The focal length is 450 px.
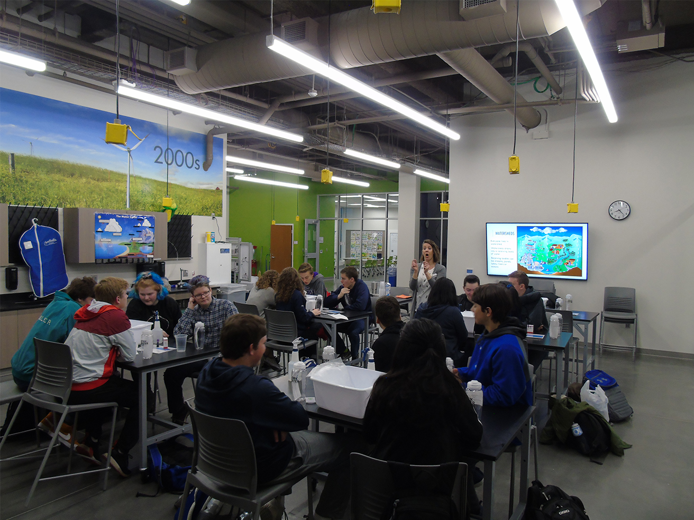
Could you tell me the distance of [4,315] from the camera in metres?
4.90

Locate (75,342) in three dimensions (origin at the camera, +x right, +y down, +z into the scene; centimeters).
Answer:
(-178, 54, 292)

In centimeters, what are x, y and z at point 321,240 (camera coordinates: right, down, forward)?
(-90, -68, 1563)

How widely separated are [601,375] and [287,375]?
3.33m

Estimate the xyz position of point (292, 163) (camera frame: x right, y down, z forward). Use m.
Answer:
(-1.57, -2.80, 12.97)

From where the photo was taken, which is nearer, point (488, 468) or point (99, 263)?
point (488, 468)

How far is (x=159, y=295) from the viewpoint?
13.5ft

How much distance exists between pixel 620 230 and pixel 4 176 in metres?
8.27

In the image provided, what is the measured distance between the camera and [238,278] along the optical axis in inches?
404

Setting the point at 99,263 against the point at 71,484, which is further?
the point at 99,263

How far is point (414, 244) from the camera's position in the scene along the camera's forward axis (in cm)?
1213

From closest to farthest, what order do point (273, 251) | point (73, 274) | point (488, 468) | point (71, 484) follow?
1. point (488, 468)
2. point (71, 484)
3. point (73, 274)
4. point (273, 251)

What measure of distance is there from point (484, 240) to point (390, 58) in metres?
4.32

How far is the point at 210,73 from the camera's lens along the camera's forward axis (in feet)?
17.1

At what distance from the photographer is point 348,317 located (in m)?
4.96

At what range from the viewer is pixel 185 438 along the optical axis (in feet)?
11.3

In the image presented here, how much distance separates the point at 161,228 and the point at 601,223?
6.71 meters

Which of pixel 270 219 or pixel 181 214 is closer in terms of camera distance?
pixel 181 214

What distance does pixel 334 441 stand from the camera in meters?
2.33

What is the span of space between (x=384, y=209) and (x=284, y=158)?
14.0 ft

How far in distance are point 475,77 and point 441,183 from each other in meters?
7.80

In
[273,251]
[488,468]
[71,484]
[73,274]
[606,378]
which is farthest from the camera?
[273,251]

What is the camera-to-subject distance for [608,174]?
6.73m
